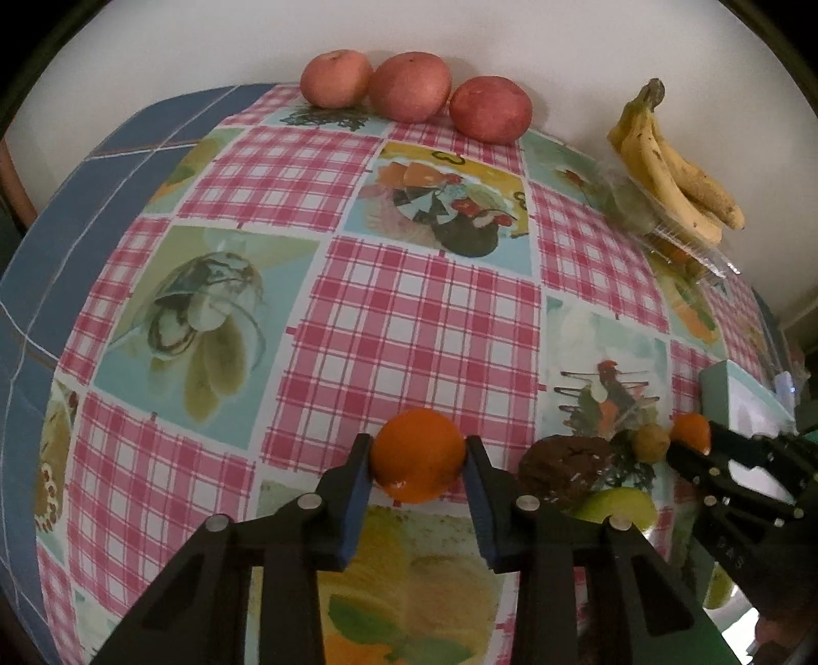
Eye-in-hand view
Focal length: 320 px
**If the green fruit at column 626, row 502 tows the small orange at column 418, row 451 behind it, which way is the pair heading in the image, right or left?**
right

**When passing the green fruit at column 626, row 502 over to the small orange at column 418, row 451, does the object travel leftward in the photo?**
yes

